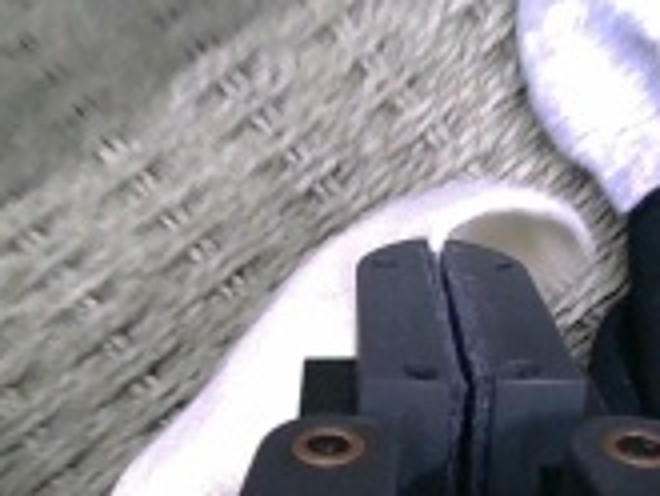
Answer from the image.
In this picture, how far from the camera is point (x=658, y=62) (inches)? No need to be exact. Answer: 6 inches
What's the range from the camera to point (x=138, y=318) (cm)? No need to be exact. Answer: 19 centimetres
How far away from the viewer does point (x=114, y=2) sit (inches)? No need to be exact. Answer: 8 inches
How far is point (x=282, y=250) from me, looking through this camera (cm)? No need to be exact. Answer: 19 centimetres
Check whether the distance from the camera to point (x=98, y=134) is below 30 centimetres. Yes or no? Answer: yes
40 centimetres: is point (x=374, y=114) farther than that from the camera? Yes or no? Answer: no
